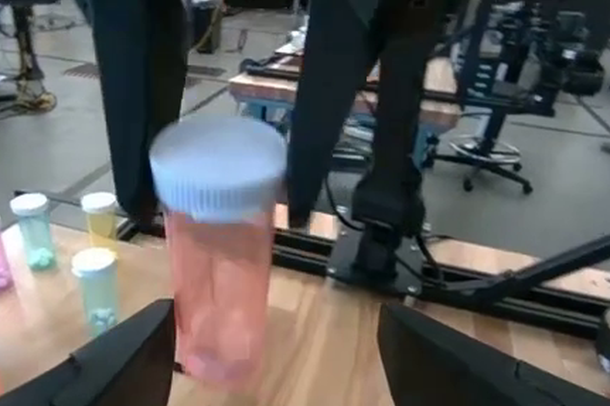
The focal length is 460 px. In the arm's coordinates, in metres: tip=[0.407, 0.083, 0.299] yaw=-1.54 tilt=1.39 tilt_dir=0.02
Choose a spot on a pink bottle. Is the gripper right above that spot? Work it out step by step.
Pink bottle: pixel (213, 255)
Where the gripper would land: below the picture
Gap right in the picture: about -0.018 m
Gap up in the picture: about 0.005 m
Picture right, in the arm's axes = (cos(yaw), sin(yaw)) = (cos(-1.54), sin(-1.54)) = (0.031, -1.000)
Picture up, in the arm's axes = (-sin(yaw), cos(yaw)) = (1.000, 0.031)
Move = gap right * picture right + gap up * picture up = -0.018 * (0.031, -1.000) + 0.005 * (1.000, 0.031) = (0.004, 0.018) m
Target = tip + move = (0.407, 0.083) + (0.004, 0.018) = (0.411, 0.101) m
Distance to move = sqrt(0.004^2 + 0.018^2) = 0.018 m
Lined up (within 0.02 m)? 0.018 < 0.02, so yes
